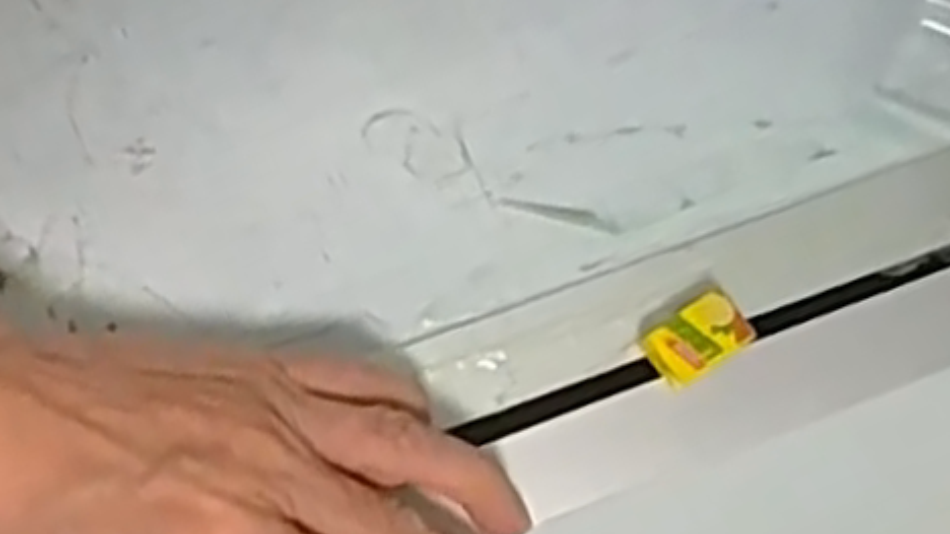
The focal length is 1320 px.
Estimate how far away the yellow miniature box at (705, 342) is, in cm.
35.2
